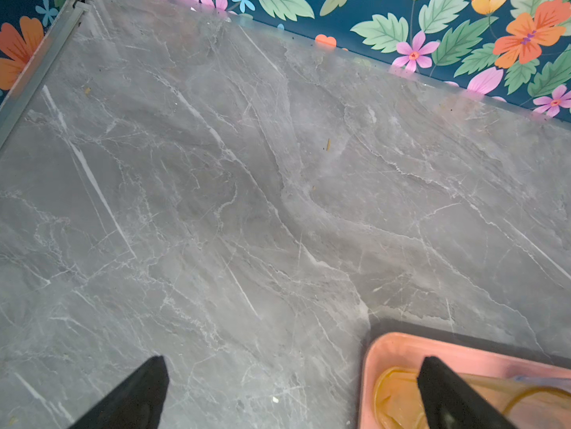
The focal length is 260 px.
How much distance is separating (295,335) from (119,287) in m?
0.17

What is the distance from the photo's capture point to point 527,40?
1.140ft

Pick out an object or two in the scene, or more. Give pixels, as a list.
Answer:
- tall amber glass (395, 400)

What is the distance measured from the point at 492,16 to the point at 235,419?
51.6 cm

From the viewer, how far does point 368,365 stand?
246mm

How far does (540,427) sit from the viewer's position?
0.12m

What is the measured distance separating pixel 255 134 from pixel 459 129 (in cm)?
28.8

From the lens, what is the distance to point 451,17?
34.3cm

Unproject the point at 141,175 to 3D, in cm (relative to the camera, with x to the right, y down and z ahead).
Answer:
(-14.9, -3.7, 28.2)

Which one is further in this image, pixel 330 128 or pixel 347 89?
pixel 347 89

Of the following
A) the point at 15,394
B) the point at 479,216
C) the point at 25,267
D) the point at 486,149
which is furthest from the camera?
the point at 486,149

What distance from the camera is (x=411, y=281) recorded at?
0.29 meters

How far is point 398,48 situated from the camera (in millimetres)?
391

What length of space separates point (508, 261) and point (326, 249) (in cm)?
23.2

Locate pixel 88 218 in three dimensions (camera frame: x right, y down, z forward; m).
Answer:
(-0.188, 0.004, 0.262)

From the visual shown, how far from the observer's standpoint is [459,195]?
333 millimetres

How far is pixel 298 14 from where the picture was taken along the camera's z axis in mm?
379

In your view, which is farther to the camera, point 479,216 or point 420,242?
point 479,216
